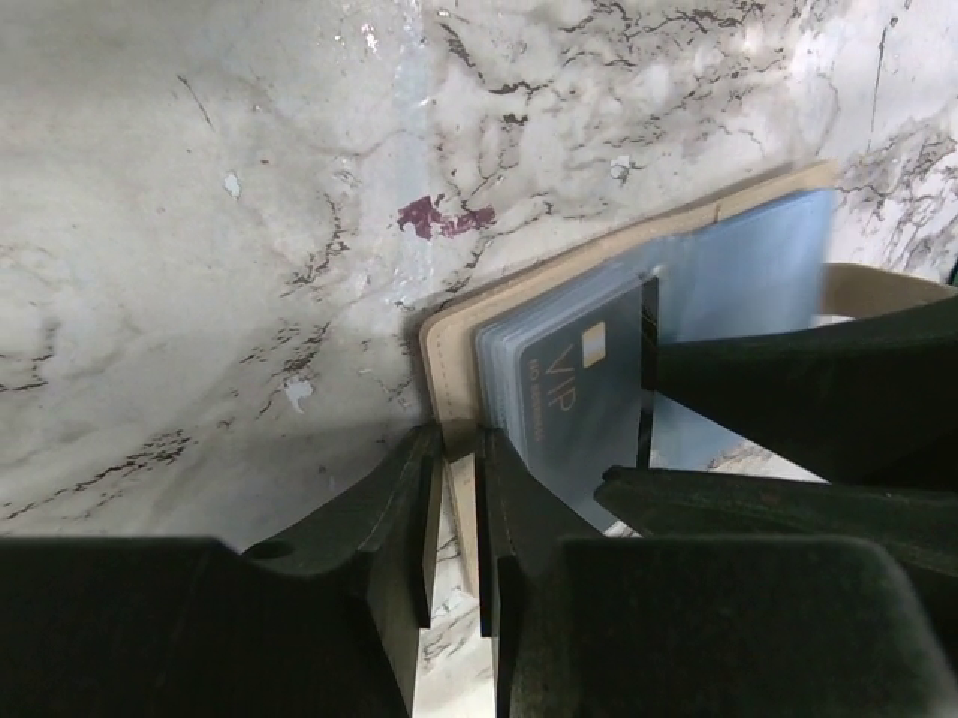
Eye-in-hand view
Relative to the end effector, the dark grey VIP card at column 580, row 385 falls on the right.
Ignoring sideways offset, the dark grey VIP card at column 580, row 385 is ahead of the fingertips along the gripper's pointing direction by 1.8cm.
